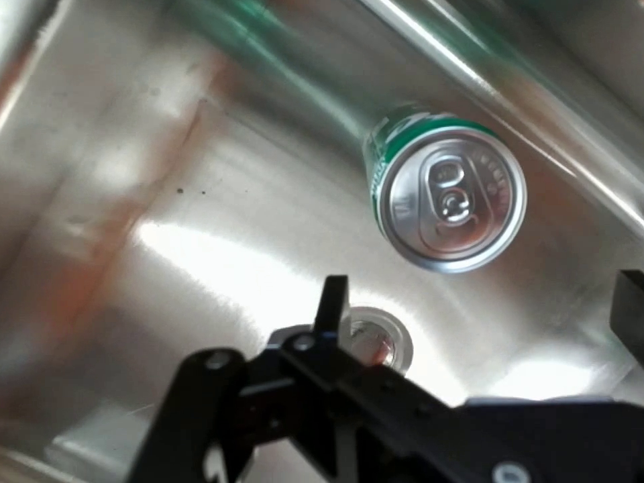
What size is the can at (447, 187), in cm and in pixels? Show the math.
Real span ≈ 5.6 cm
Edges: (435, 112), (462, 271)
Span in pixels = √((462 − 435)² + (271 − 112)²) = 161 px
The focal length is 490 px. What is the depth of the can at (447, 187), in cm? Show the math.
Depth = focal length × real span ÷ span in pixels = 490 × 5.6 ÷ 161 = 17.0 cm
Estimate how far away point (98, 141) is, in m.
0.209
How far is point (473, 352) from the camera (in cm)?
29.5
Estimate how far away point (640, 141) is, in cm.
24.0
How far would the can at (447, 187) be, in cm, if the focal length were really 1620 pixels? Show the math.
Depth = focal length × real span ÷ span in pixels = 1620 × 5.6 ÷ 161 = 56.3 cm
